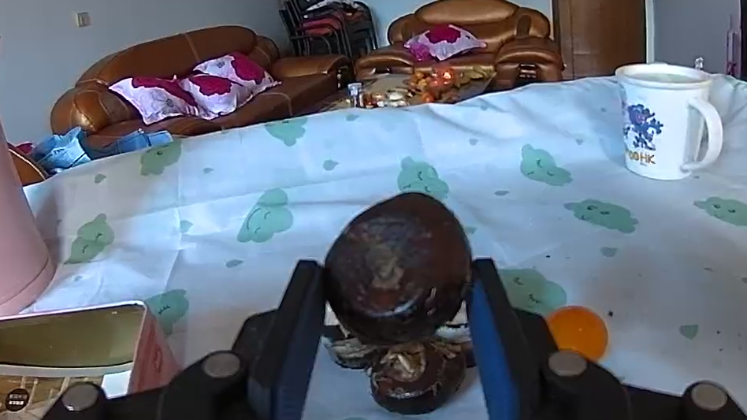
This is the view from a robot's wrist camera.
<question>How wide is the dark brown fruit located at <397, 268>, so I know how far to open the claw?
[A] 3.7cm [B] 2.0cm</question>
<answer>A</answer>
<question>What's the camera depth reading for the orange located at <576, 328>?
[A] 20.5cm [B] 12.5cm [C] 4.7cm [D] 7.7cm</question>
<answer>A</answer>
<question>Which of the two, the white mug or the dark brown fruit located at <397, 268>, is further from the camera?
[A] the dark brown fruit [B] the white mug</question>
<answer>B</answer>
